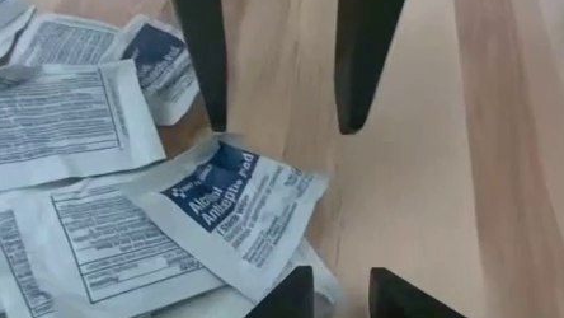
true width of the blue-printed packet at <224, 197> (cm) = 4.8
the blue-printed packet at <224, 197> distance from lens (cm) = 12.5
